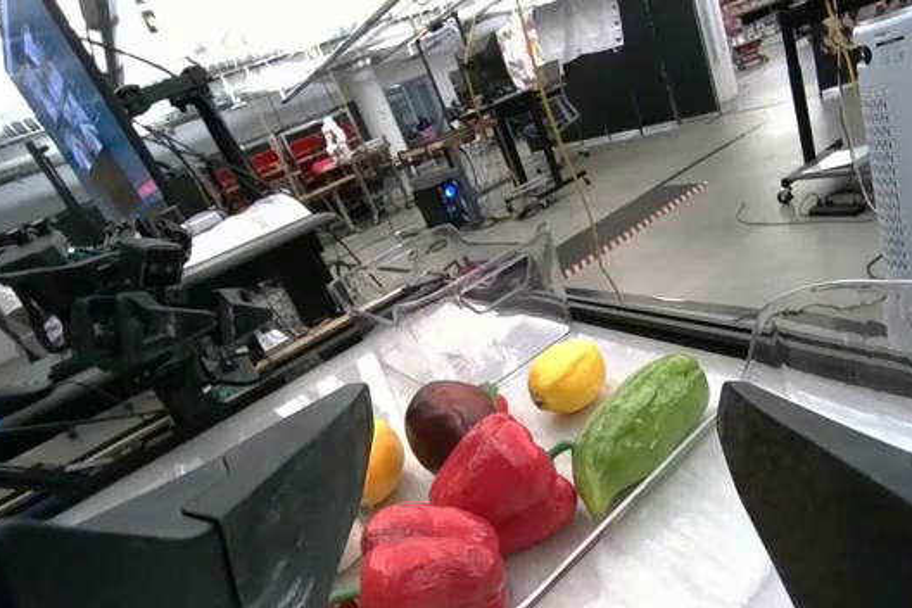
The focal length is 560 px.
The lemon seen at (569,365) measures 2.3 inches across.
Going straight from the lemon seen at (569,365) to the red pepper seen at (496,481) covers 5.2 inches.
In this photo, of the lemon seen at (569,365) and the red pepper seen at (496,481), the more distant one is the lemon.
